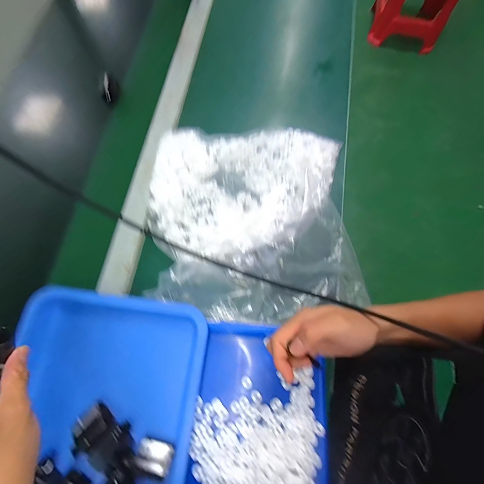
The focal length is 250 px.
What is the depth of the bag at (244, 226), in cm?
41.9
